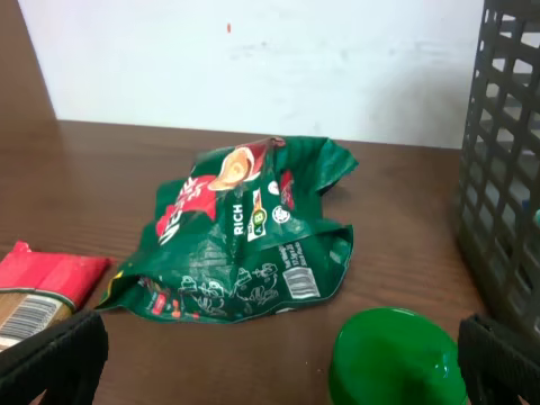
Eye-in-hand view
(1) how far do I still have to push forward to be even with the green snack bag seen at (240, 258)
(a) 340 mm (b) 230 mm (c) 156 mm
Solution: c
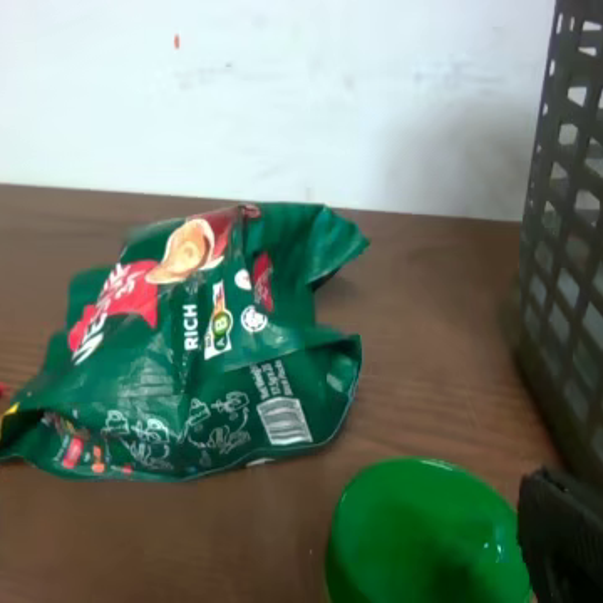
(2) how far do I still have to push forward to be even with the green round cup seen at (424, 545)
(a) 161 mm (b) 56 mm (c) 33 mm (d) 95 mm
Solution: b
